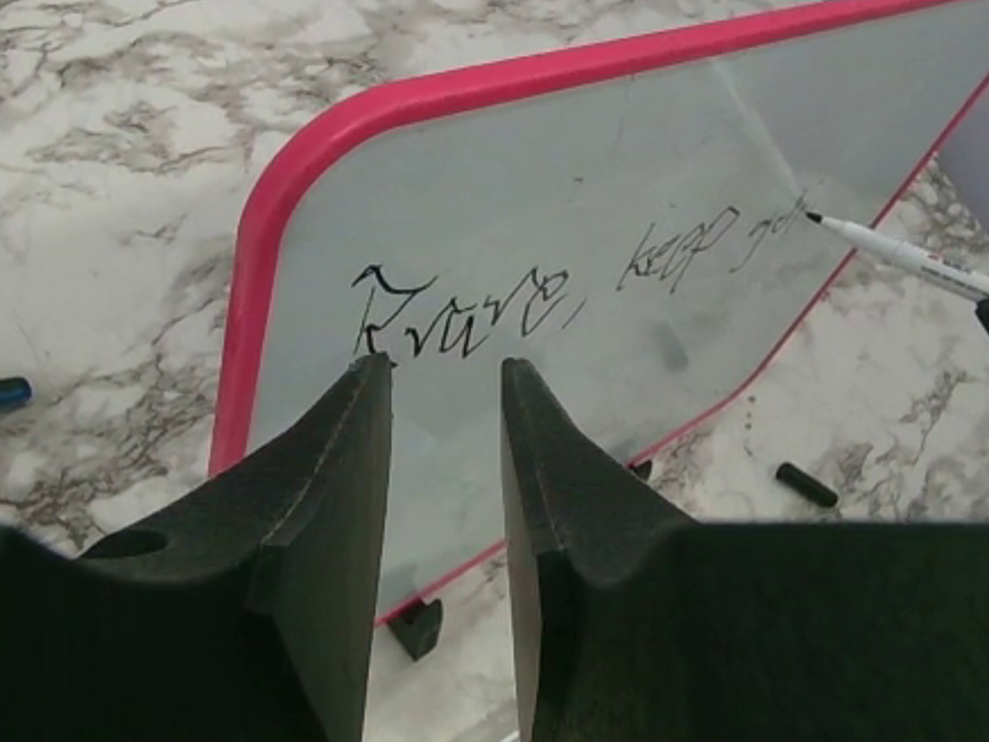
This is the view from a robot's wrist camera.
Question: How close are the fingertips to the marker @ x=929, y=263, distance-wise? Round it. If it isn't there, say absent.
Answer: 0.23 m.

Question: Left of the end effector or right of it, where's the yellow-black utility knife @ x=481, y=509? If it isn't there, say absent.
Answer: absent

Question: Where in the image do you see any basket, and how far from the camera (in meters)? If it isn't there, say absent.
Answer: absent

